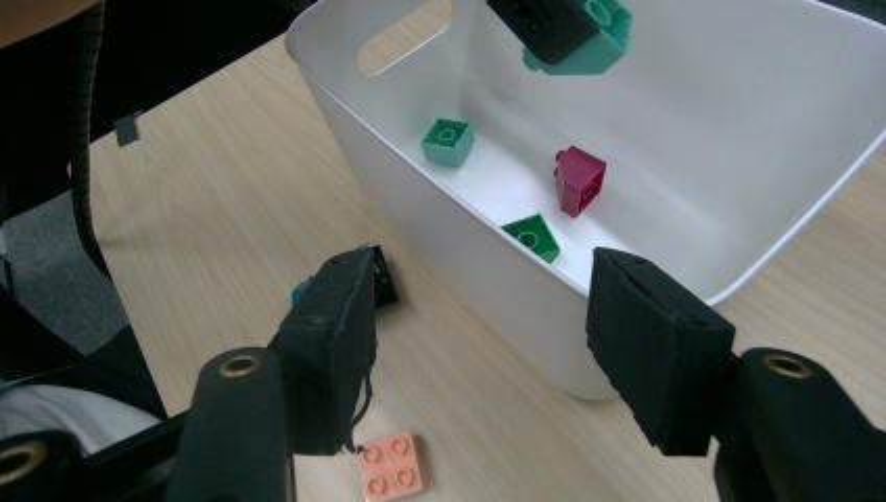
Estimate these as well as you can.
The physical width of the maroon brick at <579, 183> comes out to 3 cm.
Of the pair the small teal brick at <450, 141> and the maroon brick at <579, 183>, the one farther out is the small teal brick.
